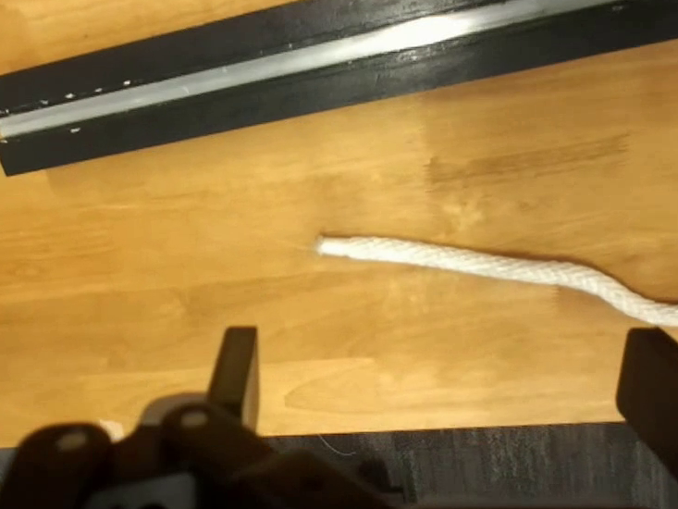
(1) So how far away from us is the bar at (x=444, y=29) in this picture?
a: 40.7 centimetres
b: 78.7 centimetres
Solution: a
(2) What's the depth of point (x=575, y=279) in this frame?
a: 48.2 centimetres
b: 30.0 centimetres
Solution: a
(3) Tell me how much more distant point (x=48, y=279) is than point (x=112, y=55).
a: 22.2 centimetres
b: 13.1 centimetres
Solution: b
